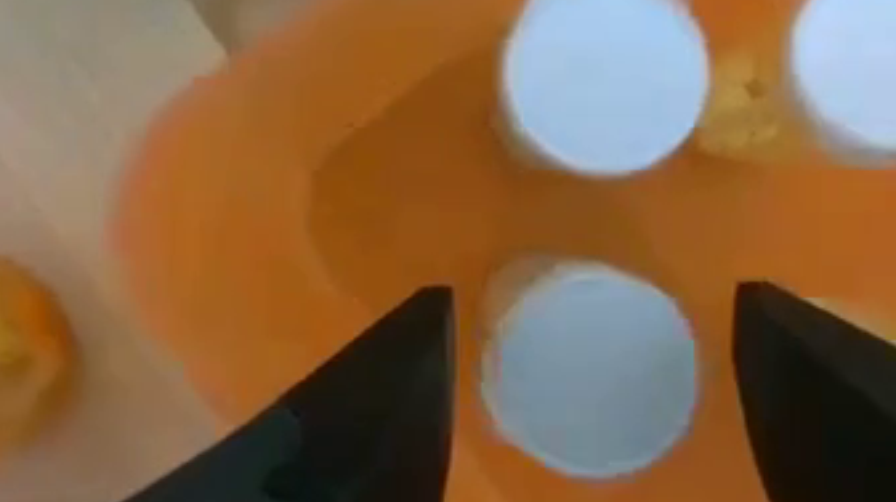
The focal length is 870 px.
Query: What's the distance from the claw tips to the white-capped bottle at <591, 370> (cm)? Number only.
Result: 0.7
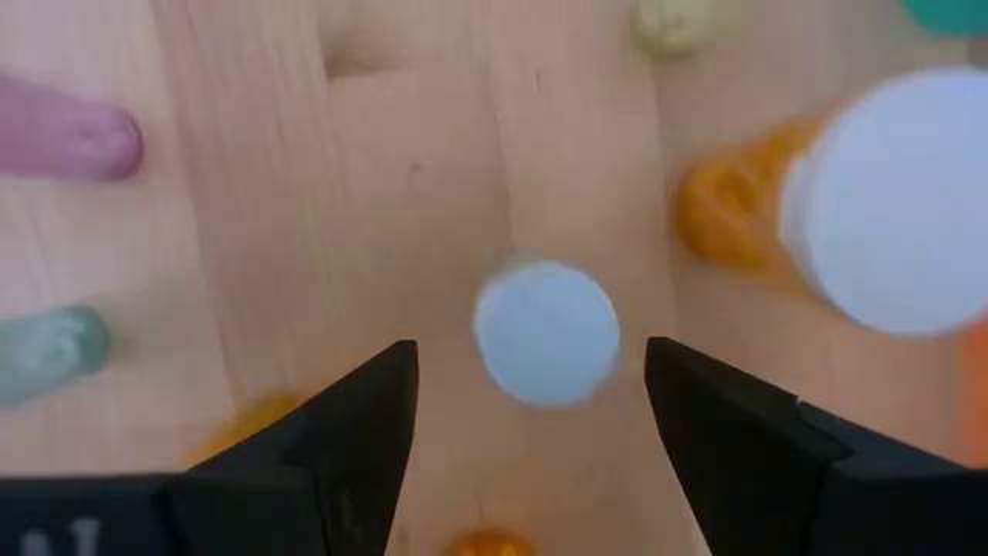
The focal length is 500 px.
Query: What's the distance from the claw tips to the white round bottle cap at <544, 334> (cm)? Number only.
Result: 2.4
